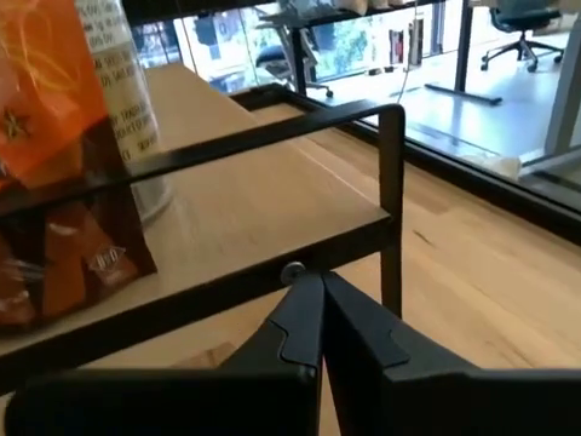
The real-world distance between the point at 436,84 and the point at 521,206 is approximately three hundred forty-eight centimetres.
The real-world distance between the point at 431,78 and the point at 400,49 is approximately forty-one centimetres.
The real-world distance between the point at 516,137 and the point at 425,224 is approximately two hundred thirty-nine centimetres.
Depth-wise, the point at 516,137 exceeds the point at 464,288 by two hundred seven centimetres.
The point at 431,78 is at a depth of three hundred fifty-seven centimetres.
